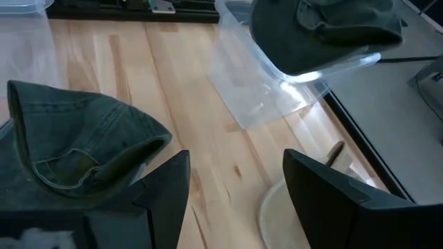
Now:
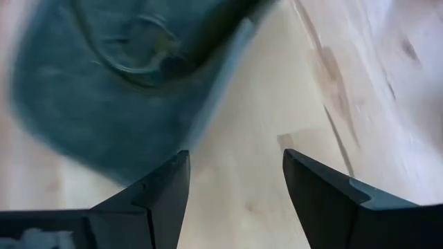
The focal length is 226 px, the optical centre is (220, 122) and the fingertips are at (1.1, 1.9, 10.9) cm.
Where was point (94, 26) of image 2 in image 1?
[33, 153]
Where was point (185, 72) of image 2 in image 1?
[102, 188]
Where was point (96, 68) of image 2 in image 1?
[28, 183]
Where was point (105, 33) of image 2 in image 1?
[41, 157]
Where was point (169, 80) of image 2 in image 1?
[88, 193]
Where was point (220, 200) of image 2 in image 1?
out of view
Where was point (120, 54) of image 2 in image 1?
[50, 174]
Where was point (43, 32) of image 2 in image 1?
out of view
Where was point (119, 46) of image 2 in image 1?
[50, 168]
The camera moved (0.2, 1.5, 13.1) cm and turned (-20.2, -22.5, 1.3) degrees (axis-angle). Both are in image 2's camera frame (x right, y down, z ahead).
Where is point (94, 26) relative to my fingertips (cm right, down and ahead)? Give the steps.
Match in image 1: (33, 153)
Lens distortion: small
Without the rotation = (33, 153) rotated by (20.2, 22.5, -1.3) degrees = (149, 76)
Parallax in x = 149 - 94 = 55 px
Pixels from centre = 149 - 220 = -71 px
Depth = (focal length · move right - pixels from centre · move ahead) / parallax = (226 · 0.2 - (-71) · 13.1) / 55 = (45.2 - (-930.1)) / 55 = 975.3 / 55 = 17.7 cm
Right of the camera ≈ -10.0 cm
Down from the camera ≈ -7.7 cm
Offset = (right, down, depth) - fingertips = (-10.0, -7.7, 17.7) - (1.1, 1.9, 10.9) = (-11.1, -9.6, 6.8) cm
Would the fingertips close on that exact spot? no
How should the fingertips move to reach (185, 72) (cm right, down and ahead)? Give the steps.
Match in image 1: (102, 188)
Lens distortion: small
Without the rotation = (102, 188) rotated by (20.2, 22.5, -1.3) degrees = (203, 104)
Parallax in y = 104 - 72 = 32 px
Pixels from centre = 104 - 122 = -18 px
Depth = (focal length · move down - pixels from centre · move ahead) / parallax = (226 · 1.5 - (-18) · 13.1) / 32 = (339 - (-235.8)) / 32 = 574.8 / 32 = 18.0 cm
Right of the camera = (x - centre x) · depth / focal length = (185 - 220) · 18.0 / 226 = -2.8 cm
Down from the camera = (y - centre y) · depth / focal length = (72 - 122) · 18.0 / 226 = -4.0 cm
Offset = (right, down, depth) - fingertips = (-2.8, -4.0, 18.0) - (1.1, 1.9, 10.9) = (-3.9, -5.9, 7.1) cm
Would the fingertips close on that exact spot? no
